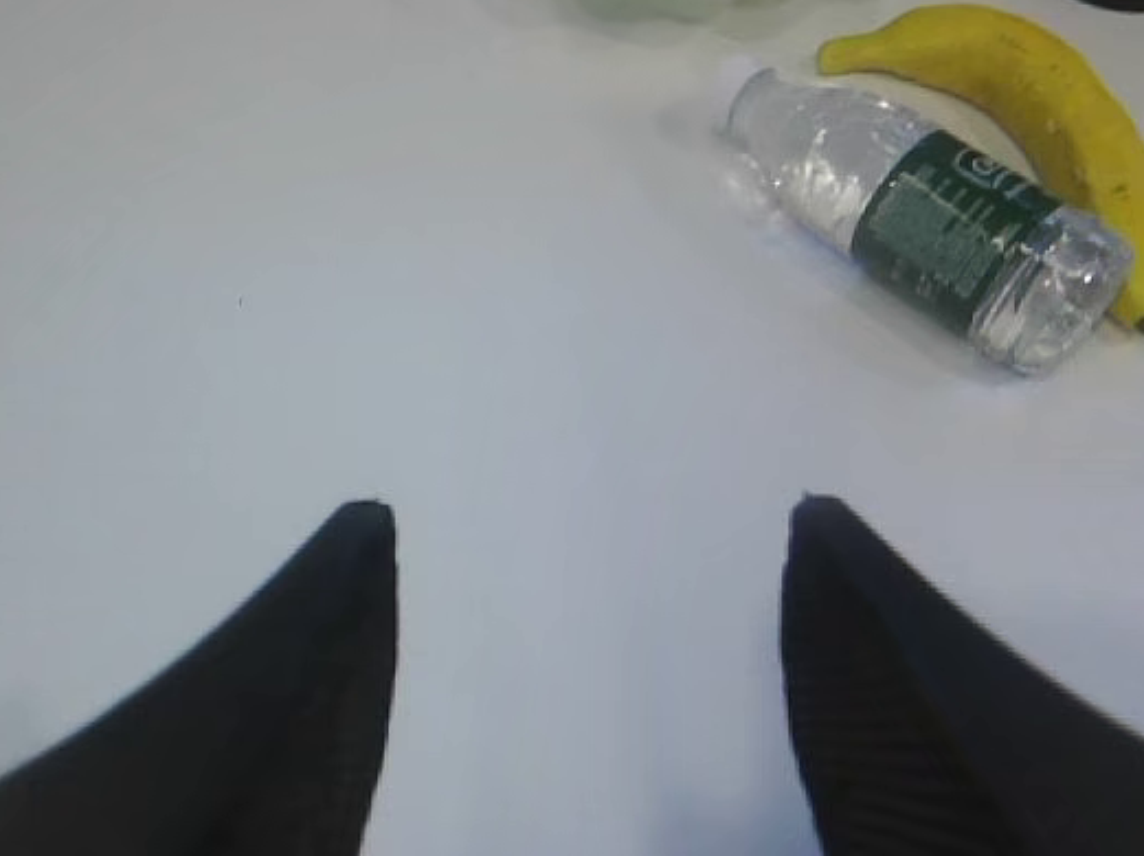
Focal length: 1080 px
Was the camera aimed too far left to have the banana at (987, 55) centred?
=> Yes
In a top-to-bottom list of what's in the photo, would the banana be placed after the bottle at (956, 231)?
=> No
